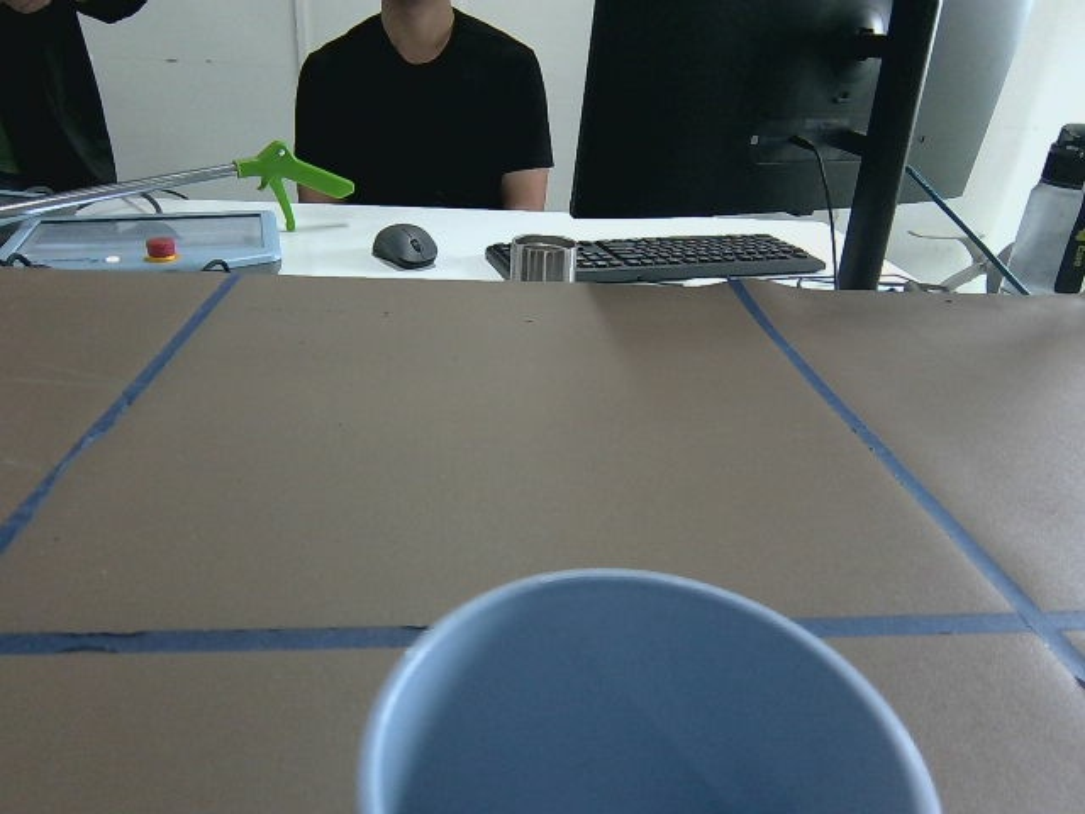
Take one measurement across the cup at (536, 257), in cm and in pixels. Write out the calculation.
Physical size ≈ 5.6 cm
Edge pixels: (511, 257), (575, 257)
Apparent size = 575 - 511 = 64 px
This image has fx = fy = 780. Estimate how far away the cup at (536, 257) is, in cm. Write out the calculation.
Depth = focal length × physical size / apparent size = 780 × 5.6 / 64 = 68.2 cm
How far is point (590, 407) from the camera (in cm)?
44.3
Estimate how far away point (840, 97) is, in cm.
73.8
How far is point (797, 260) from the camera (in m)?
1.060
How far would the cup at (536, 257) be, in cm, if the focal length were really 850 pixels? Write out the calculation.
Depth = focal length × physical size / apparent size = 850 × 5.6 / 64 = 74.4 cm
